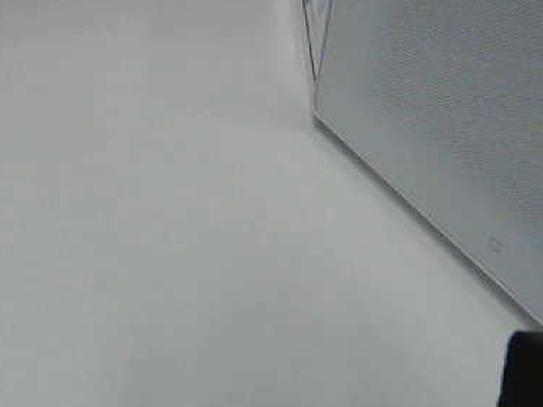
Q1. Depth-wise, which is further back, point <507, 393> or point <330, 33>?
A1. Point <330, 33>

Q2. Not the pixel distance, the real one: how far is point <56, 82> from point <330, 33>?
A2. 220 mm

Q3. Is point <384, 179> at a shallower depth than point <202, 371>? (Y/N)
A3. N

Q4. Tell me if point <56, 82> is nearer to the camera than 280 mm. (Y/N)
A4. N

